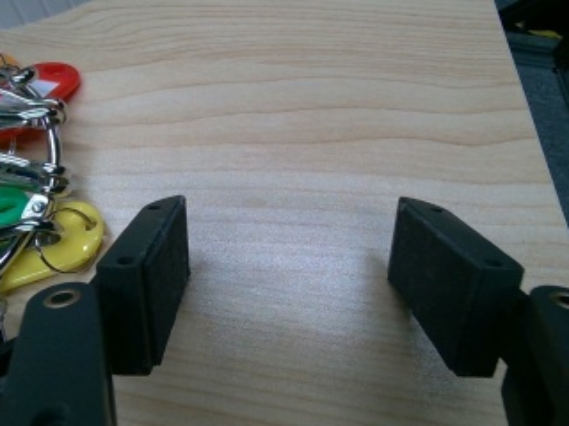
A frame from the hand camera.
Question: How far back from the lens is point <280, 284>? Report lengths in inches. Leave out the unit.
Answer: 4.2

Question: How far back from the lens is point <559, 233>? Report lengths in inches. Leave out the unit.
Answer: 4.7

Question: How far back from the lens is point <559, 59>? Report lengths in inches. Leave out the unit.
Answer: 45.6

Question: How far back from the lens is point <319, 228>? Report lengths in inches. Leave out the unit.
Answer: 4.6

